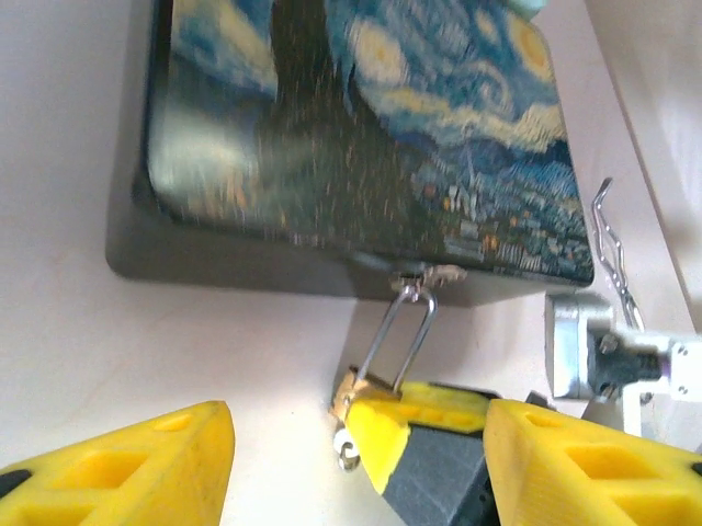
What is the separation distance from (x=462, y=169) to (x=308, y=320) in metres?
0.109

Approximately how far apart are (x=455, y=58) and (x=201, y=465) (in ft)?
0.695

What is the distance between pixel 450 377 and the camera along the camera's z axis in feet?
0.920

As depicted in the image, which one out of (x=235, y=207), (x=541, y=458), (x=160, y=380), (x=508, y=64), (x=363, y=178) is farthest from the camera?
(x=508, y=64)

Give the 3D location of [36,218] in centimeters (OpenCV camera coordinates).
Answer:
(-12.4, -1.7, 16.8)

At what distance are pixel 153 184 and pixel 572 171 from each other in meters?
0.242

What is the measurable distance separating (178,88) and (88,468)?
10.1cm

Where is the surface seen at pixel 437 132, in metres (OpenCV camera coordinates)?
(0.038, -0.058, 0.192)

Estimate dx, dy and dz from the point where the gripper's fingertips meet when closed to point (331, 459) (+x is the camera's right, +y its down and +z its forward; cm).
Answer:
(-1.2, 6.5, 12.4)

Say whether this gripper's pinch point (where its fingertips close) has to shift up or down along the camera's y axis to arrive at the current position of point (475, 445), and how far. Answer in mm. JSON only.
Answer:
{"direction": "down", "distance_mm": 38}

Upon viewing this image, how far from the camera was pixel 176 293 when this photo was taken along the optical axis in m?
0.193

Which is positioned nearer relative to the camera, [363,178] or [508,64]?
[363,178]

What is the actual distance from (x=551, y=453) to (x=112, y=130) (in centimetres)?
20.8

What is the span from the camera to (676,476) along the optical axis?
6.0 centimetres

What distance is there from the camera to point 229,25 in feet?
0.461

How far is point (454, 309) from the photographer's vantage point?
298 mm

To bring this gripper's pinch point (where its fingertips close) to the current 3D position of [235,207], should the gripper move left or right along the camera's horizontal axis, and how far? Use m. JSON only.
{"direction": "left", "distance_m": 0.036}

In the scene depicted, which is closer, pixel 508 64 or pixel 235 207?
pixel 235 207

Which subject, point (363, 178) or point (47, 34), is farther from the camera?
point (47, 34)

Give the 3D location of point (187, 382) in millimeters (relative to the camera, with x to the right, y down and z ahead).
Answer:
(-71, 52, 187)

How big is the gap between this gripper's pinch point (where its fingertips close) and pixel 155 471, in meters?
0.043

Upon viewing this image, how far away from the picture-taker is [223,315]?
0.203 m

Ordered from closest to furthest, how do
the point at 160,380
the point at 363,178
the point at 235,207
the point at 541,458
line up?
1. the point at 541,458
2. the point at 235,207
3. the point at 363,178
4. the point at 160,380

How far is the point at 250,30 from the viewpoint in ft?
0.475

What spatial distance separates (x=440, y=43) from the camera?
21.1 cm

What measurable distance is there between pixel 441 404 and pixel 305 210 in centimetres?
12.4

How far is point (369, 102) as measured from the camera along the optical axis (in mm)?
170
